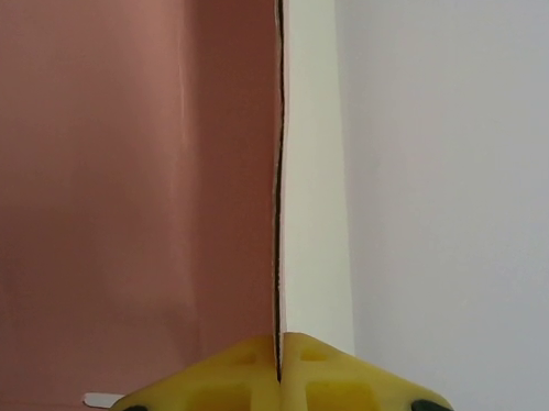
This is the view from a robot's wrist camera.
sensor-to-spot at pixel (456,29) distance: 420 mm
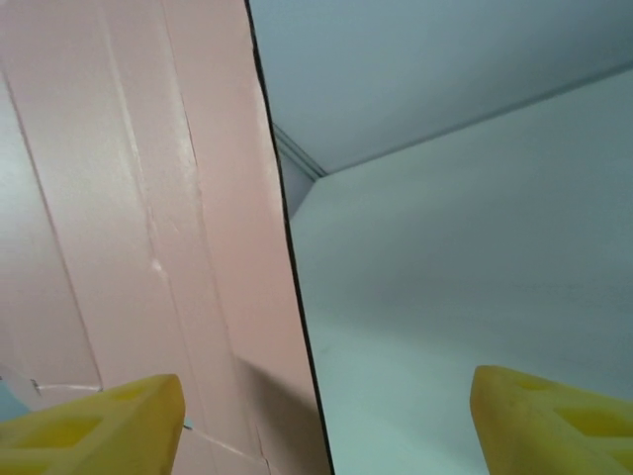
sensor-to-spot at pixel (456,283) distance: 393 mm
